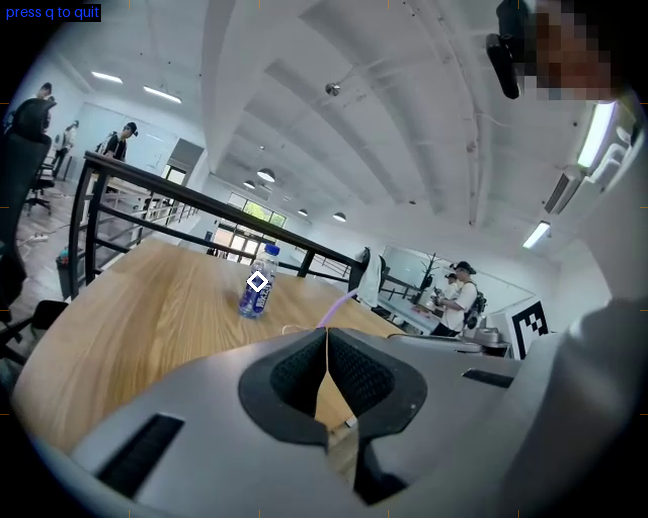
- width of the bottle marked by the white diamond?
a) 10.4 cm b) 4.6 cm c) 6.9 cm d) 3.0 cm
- c
